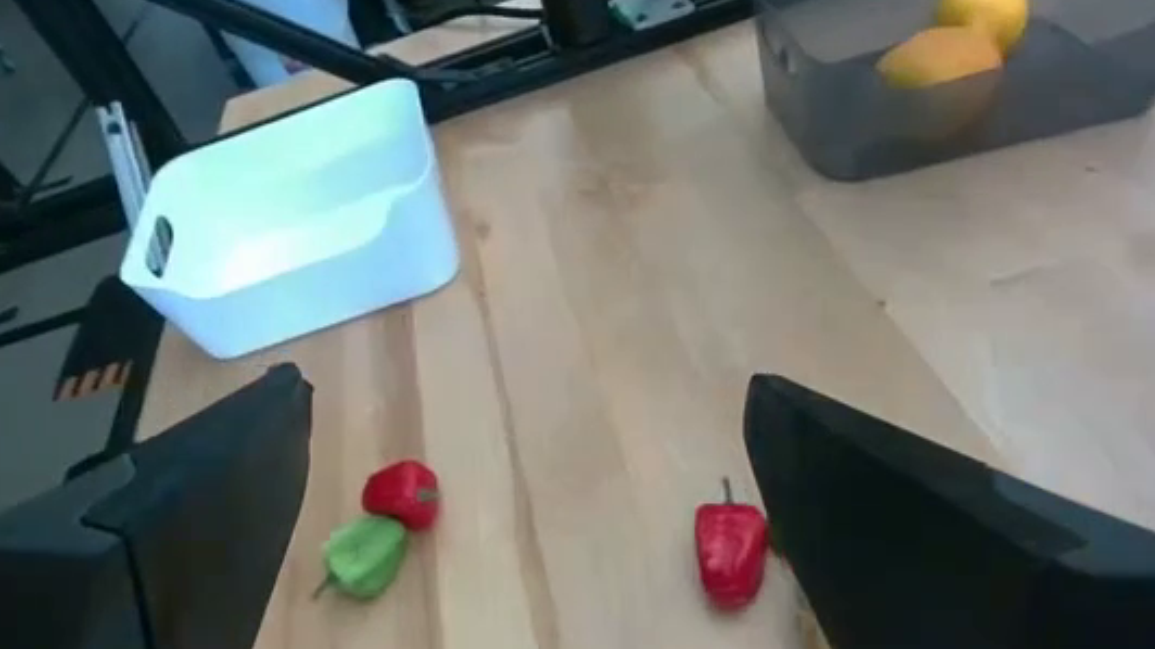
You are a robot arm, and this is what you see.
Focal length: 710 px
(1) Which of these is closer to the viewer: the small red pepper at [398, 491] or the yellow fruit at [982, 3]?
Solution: The small red pepper
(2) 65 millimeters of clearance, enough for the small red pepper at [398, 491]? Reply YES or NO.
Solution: YES
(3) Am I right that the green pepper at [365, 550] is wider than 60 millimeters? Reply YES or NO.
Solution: NO
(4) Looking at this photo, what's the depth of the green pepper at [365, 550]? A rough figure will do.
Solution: About 307 millimeters
